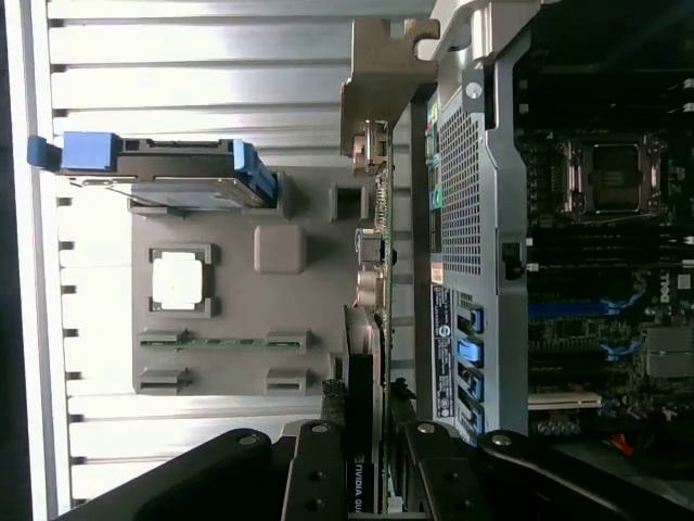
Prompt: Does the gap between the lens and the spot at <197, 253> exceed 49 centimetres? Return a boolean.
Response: false

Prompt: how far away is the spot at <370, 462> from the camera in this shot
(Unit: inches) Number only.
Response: 5.1

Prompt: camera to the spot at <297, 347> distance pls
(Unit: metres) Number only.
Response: 0.366

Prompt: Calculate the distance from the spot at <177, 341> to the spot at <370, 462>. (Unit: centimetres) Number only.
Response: 27.9

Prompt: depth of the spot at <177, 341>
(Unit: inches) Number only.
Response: 14.3

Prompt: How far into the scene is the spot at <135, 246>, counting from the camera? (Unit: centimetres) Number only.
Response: 38.1

